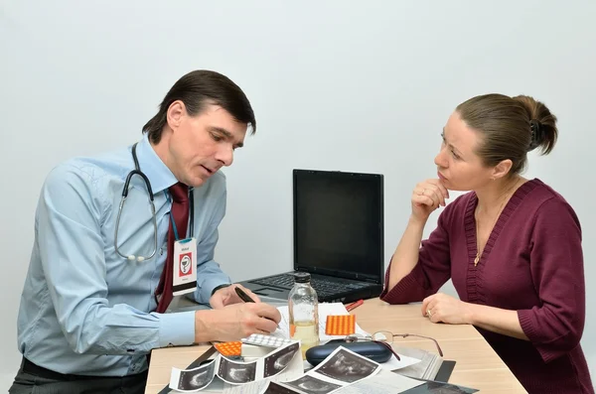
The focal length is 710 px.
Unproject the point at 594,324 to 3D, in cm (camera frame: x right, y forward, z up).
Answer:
(118, 282, -50)

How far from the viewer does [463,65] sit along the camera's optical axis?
272 cm

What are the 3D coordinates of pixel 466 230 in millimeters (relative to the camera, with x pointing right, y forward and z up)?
(486, 2055, -98)

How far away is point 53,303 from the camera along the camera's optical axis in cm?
176

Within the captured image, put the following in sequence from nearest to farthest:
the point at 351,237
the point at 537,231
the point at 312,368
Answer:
the point at 312,368, the point at 537,231, the point at 351,237

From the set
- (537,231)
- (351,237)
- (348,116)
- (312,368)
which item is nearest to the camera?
(312,368)

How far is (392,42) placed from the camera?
2.71 metres

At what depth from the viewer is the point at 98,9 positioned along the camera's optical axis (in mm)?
2605

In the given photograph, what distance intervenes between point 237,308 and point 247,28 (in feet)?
4.53

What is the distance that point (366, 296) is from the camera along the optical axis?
2.14 metres

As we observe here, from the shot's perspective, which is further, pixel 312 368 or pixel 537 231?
pixel 537 231

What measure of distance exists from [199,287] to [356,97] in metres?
1.04

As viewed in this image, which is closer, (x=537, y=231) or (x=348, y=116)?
(x=537, y=231)

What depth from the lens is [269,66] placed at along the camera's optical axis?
2.71 meters

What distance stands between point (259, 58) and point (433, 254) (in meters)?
1.05

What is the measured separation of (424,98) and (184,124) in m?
1.16

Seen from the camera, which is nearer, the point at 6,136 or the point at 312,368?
the point at 312,368

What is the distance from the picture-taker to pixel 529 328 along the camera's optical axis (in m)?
1.75

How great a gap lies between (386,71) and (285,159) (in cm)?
51

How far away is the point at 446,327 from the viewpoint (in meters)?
1.78

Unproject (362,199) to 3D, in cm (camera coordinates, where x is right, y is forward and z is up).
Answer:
(20, 225, -1)

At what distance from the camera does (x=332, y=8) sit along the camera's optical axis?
2684 mm

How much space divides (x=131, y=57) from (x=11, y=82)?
0.44m
